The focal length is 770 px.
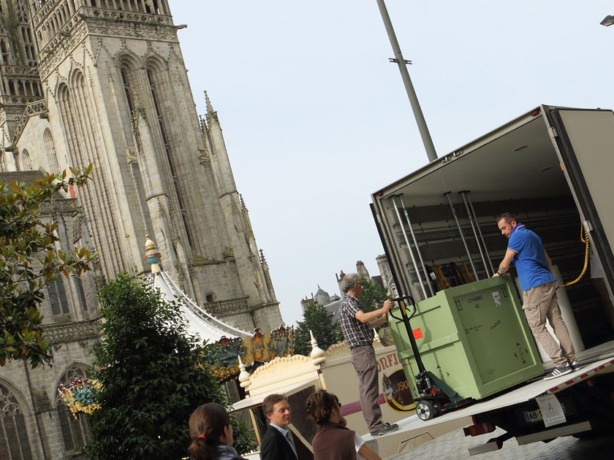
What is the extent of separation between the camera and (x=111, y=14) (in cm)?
4745

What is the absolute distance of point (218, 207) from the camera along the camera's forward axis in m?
48.4

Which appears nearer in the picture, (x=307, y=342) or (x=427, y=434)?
(x=427, y=434)

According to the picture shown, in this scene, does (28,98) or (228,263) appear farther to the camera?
(28,98)

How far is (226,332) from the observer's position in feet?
66.2

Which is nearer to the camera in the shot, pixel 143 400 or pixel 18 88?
pixel 143 400

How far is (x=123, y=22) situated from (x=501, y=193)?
41.5 m

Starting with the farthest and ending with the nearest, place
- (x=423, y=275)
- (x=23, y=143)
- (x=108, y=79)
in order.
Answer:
1. (x=23, y=143)
2. (x=108, y=79)
3. (x=423, y=275)

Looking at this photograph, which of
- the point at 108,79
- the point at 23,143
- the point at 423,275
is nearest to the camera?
the point at 423,275

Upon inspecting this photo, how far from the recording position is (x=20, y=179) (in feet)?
149

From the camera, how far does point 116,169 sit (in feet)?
149

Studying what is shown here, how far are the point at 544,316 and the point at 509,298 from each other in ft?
2.24

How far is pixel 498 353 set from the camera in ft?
24.5

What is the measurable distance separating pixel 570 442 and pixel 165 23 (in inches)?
1755

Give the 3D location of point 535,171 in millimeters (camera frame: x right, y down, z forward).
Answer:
(3069, -791, 10471)

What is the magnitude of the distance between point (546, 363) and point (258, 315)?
38514 millimetres

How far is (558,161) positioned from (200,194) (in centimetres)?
3877

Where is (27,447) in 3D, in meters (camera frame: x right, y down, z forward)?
(-11.28, 8.78, 31.01)

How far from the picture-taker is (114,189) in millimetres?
45901

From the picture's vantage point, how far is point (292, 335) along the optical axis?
19.3 m

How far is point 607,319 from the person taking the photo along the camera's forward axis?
37.9ft

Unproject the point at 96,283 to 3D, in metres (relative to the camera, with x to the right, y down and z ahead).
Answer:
(-11.62, 2.96, 42.43)

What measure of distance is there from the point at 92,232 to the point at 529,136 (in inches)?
1632
